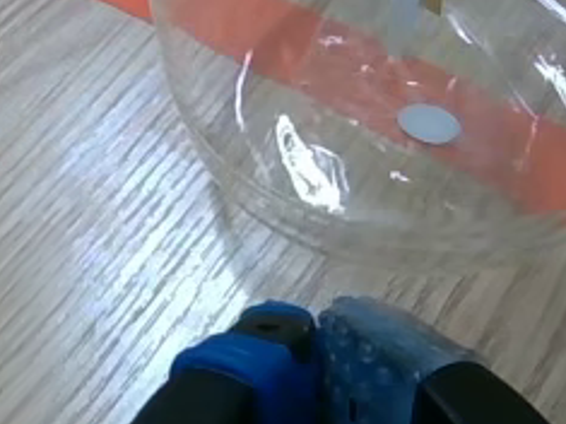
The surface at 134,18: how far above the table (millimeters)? 0 mm.
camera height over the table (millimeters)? 150 mm.
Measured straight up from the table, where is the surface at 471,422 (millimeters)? 60 mm.
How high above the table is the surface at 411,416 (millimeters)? 55 mm.
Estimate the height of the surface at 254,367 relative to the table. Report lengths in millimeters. 52 mm.
